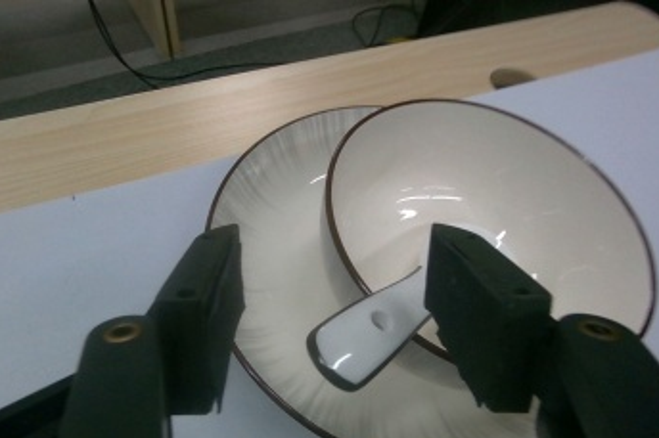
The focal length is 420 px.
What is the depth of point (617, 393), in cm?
5.0
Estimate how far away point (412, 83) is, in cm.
34.1
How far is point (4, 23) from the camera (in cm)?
139.5
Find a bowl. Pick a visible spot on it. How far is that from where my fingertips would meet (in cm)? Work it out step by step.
Where the fingertips would meet: pixel (333, 253), depth ≈ 11.2 cm
Bowl: pixel (443, 161), depth ≈ 18.3 cm
Ahead = object depth − fingertip depth = 18.3 − 11.2 = 7.1 cm
Right of the fingertips ≈ 5.6 cm
Down from the fingertips ≈ -3.6 cm
Total distance = √(ahead² + right² + down²) = √(7.1² + 5.6² + (-3.6)²) = 9.7 cm
